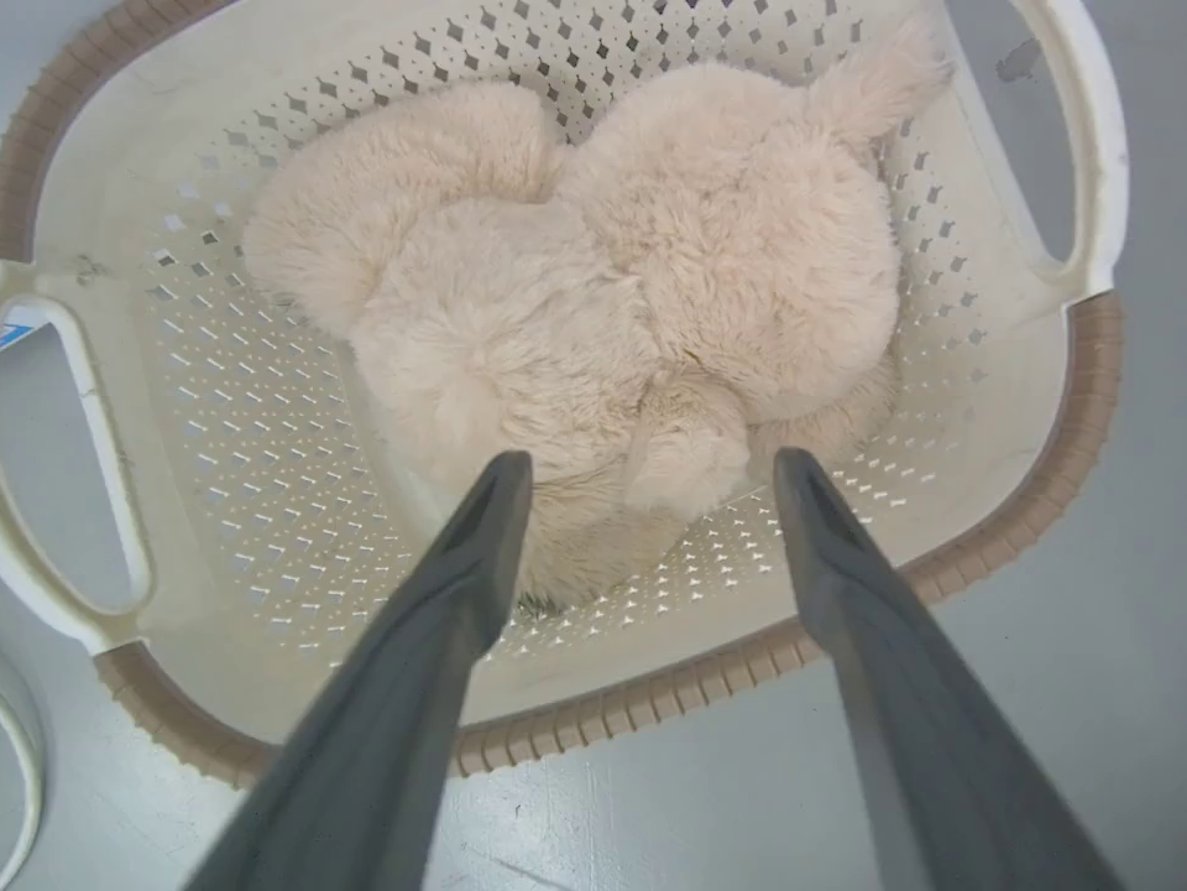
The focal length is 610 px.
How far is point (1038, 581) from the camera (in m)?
0.31
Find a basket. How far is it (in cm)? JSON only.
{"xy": [257, 495], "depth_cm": 22.6}
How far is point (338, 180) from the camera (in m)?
0.21
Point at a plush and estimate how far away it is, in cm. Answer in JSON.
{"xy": [606, 311], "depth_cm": 19.5}
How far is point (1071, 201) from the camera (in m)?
0.31
